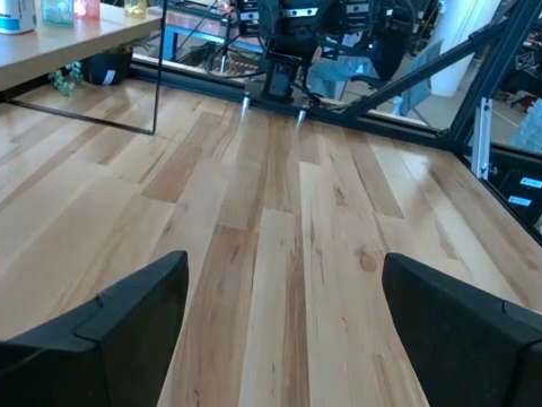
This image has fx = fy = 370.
Distance of the blue label at <10, 24> from the gripper fingertips?
=> ~24.6cm
